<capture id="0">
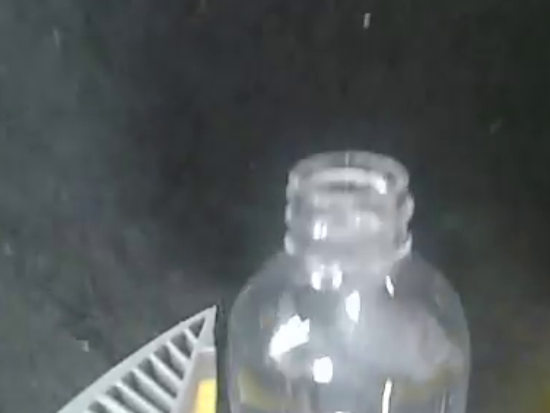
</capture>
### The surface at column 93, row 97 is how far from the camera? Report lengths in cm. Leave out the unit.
11.8

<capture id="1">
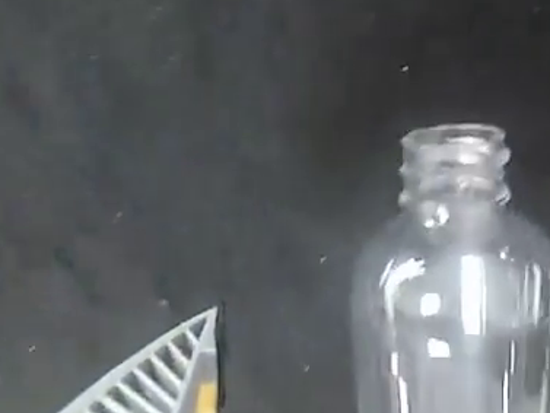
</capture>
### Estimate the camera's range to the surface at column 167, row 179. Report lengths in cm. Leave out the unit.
16.4

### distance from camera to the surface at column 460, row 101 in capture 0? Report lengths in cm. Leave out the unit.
11.8

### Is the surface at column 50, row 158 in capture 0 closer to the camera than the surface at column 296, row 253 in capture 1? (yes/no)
Yes.

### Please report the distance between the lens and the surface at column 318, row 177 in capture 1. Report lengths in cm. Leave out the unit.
15.4

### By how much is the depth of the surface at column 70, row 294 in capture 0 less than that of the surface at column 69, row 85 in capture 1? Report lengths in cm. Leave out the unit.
3.1

